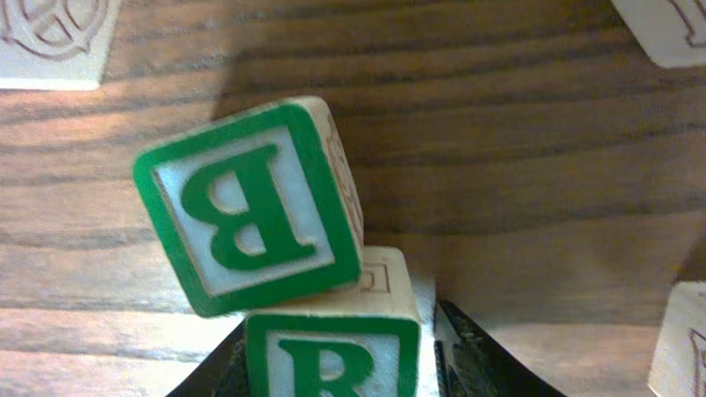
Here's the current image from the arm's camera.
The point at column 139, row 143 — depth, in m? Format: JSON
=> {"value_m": 0.09}
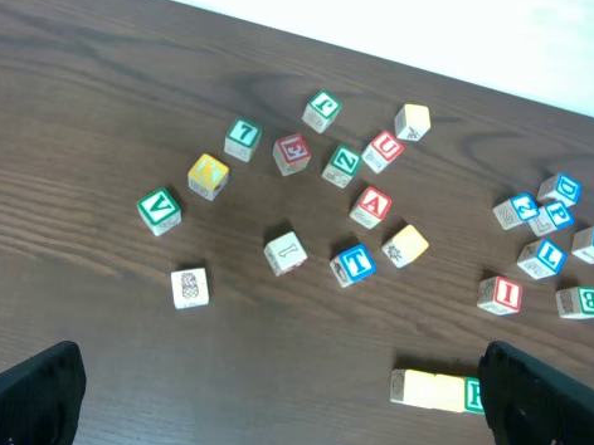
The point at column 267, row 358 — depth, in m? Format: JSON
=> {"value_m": 0.39}
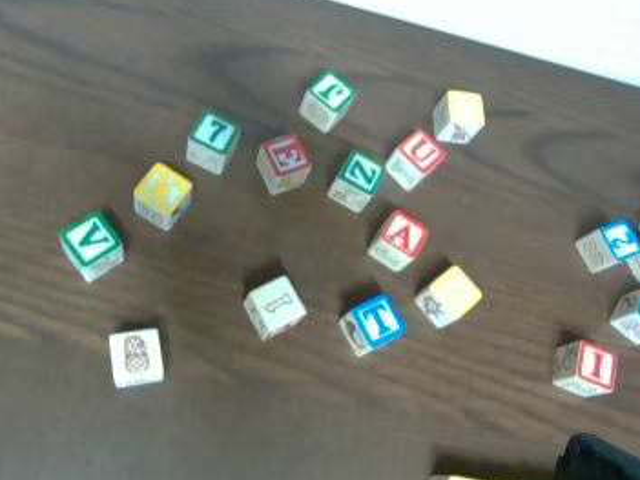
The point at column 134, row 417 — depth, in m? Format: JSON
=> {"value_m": 0.37}
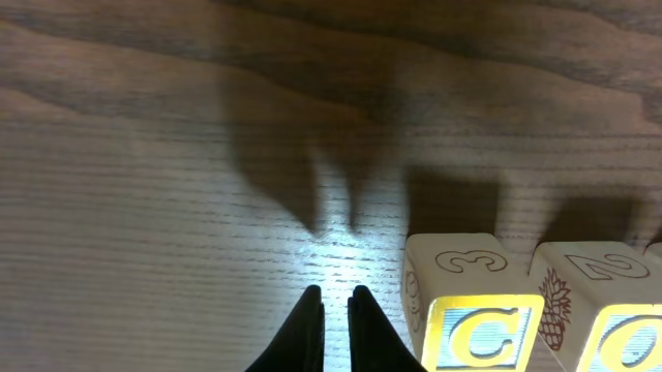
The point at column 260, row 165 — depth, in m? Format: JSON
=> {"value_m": 0.10}
